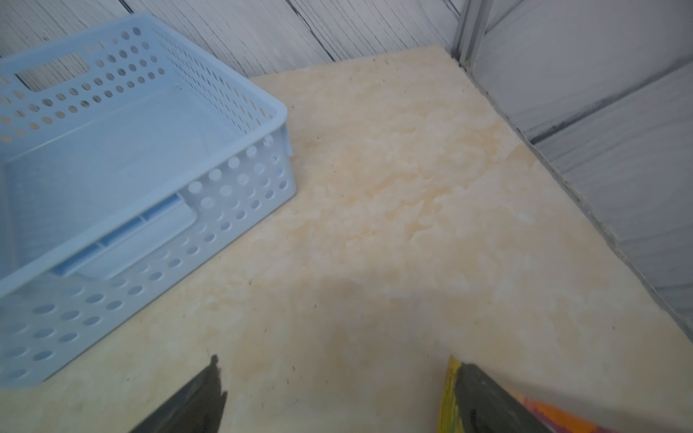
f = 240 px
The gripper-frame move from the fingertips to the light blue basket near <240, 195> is 7.7 centimetres left, 2.9 centimetres up and 10.9 centimetres forward.
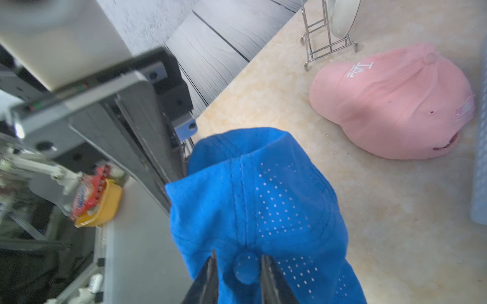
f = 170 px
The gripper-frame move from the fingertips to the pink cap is 23.0 centimetres right, 4.3 centimetres up and 21.2 centimetres forward.
